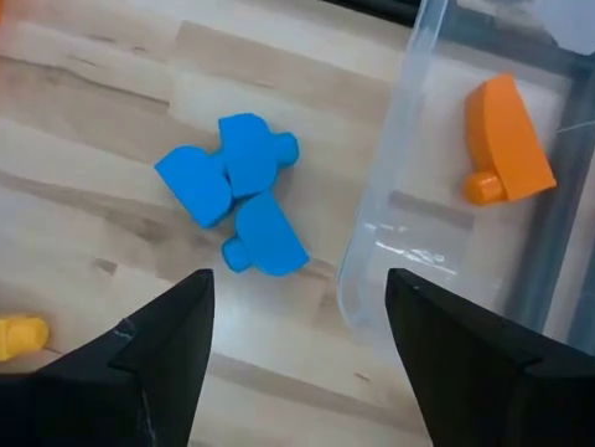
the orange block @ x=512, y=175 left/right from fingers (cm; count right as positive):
17.4
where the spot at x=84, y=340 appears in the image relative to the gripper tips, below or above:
below
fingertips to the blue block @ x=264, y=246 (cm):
20.2
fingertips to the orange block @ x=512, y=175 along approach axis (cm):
20.5
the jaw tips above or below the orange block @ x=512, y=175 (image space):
below
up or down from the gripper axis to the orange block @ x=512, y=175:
down
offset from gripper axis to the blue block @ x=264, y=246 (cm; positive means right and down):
[-1.7, 7.2]
